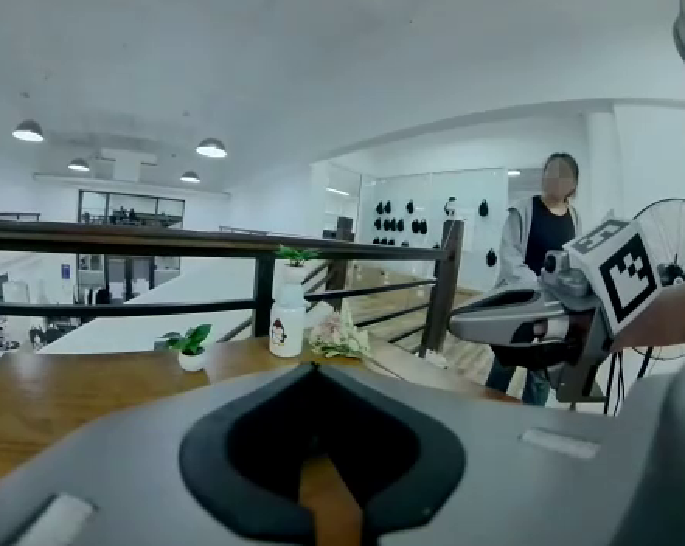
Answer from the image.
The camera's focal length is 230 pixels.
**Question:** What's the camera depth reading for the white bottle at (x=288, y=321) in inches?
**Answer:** Approximately 20.7 inches

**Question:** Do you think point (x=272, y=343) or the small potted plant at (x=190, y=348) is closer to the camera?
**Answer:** The small potted plant at (x=190, y=348)

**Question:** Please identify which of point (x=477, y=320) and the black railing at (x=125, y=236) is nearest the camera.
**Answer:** Point (x=477, y=320)

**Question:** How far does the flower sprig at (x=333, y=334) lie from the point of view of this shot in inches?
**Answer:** Approximately 23.8 inches

